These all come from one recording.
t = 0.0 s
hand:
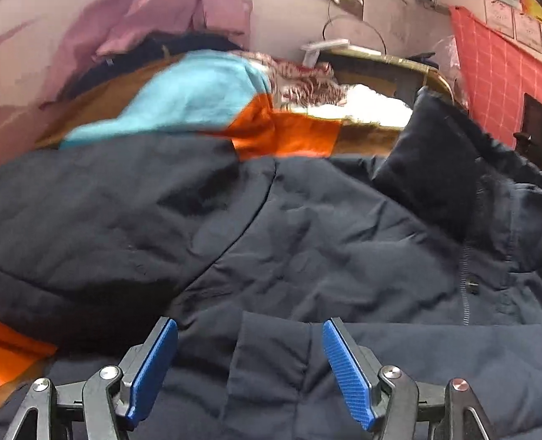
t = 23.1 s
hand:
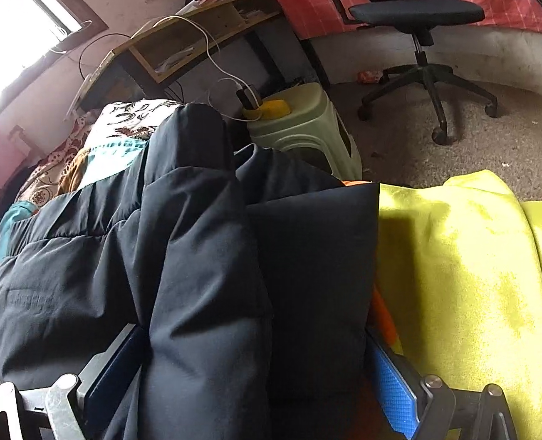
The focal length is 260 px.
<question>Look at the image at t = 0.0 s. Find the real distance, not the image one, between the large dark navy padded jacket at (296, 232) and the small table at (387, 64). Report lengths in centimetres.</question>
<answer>Around 60.3 cm, point to point.</answer>
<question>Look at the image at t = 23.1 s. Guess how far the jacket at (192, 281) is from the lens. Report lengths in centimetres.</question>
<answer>8.1 cm or so.</answer>
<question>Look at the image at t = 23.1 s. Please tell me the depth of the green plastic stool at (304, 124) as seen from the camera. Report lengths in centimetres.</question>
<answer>It's roughly 61.2 cm from the lens.</answer>
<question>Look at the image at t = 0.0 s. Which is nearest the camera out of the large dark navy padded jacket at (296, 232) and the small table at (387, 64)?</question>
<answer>The large dark navy padded jacket, I think.</answer>
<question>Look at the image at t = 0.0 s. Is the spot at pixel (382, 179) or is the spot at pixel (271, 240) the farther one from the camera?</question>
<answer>The spot at pixel (382, 179) is the more distant one.</answer>
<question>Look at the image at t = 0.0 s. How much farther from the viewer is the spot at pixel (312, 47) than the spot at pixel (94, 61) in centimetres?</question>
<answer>Around 24.9 cm, I think.</answer>
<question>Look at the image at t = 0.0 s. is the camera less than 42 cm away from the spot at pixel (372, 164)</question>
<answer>Yes</answer>
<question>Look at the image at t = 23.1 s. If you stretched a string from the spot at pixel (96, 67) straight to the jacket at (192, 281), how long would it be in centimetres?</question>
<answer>I get 104.2 cm.</answer>
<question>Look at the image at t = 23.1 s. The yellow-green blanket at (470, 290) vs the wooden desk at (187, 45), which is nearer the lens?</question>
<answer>I'd say the yellow-green blanket.</answer>
